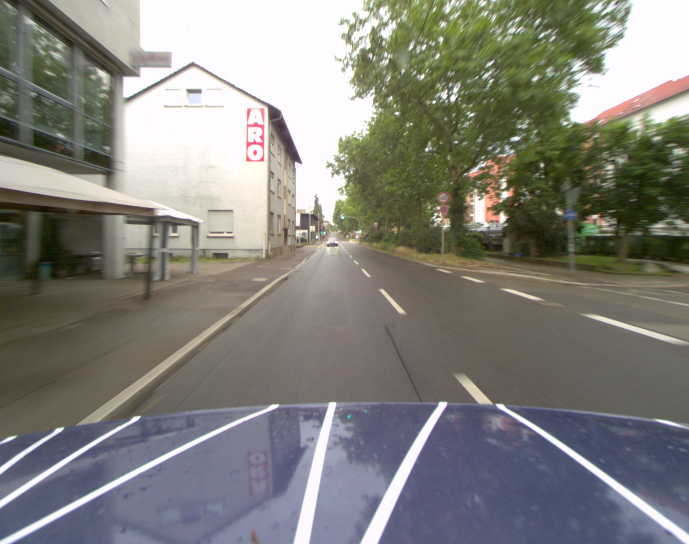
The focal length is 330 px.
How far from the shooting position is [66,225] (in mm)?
10506

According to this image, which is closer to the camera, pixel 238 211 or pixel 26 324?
pixel 26 324

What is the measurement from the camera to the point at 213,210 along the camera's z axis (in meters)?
21.3

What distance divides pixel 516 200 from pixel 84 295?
24.0 meters

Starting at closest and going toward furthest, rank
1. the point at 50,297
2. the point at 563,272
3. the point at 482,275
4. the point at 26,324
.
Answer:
the point at 26,324
the point at 50,297
the point at 482,275
the point at 563,272

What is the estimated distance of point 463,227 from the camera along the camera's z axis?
17.4 m

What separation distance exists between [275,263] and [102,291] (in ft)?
36.6

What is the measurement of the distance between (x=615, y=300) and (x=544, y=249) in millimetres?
12872

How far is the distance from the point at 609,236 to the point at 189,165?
26.9 metres

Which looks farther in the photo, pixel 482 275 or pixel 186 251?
pixel 186 251

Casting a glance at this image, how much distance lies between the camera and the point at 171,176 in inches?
826

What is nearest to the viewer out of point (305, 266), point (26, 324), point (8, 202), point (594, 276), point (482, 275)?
point (8, 202)

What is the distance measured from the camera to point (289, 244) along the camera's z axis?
31708 mm

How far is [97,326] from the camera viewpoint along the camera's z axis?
19.0 ft

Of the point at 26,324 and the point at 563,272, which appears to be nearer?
the point at 26,324

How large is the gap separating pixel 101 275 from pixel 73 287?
2840 mm

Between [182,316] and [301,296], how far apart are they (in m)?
3.55

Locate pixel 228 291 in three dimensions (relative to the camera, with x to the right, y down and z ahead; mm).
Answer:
(-3488, 543, 9713)

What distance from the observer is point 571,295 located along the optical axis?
933 centimetres

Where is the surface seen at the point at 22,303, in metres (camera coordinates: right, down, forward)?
(-7.18, 0.68, 7.11)

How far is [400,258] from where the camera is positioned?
23076 mm

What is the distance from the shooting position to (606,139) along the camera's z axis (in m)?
13.5

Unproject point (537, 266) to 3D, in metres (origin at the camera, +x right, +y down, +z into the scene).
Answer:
(10.68, -0.39, 18.67)
